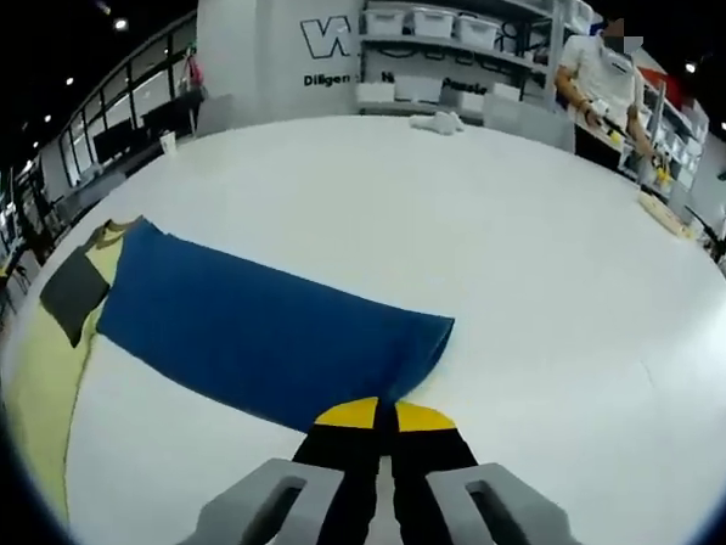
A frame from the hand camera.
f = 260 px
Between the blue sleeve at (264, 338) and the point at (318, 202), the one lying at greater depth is the point at (318, 202).
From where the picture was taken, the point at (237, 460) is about 97mm away.
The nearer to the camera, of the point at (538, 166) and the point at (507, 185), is the point at (507, 185).
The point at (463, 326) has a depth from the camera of 158mm.
